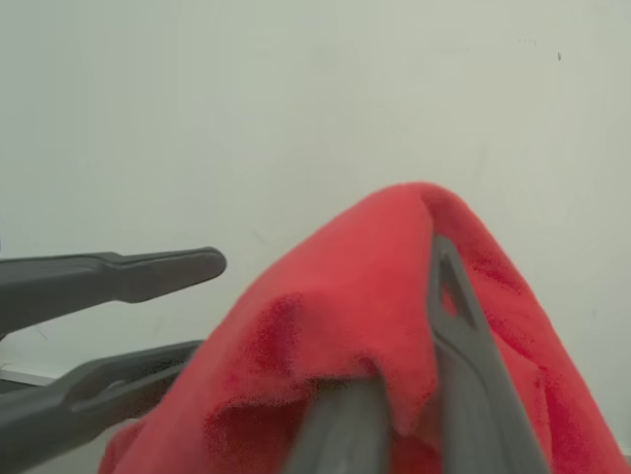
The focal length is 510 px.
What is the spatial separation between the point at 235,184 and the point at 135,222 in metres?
0.18

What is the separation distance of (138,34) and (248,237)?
0.925 ft

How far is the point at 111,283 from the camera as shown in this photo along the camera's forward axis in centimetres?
17.6

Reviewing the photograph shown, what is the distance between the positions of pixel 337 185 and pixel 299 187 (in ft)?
0.17

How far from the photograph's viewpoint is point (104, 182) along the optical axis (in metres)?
0.78

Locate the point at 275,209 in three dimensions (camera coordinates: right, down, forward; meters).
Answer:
(-0.049, -0.035, 0.681)

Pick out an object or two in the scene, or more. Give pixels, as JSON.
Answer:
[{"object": "cloth", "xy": [311, 345]}]

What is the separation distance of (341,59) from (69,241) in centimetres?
50.8

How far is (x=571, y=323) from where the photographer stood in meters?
0.56

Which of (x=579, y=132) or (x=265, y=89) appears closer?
(x=579, y=132)

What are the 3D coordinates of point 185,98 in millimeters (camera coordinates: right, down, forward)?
(-157, -173, 682)

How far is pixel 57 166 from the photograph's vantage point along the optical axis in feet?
2.65

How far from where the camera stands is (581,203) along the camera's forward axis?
0.51m

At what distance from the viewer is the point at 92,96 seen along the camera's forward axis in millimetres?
742

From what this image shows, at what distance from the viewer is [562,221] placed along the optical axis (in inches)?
20.67

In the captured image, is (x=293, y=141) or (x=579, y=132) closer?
(x=579, y=132)

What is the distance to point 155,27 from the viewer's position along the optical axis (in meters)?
0.67

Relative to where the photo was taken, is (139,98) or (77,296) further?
(139,98)
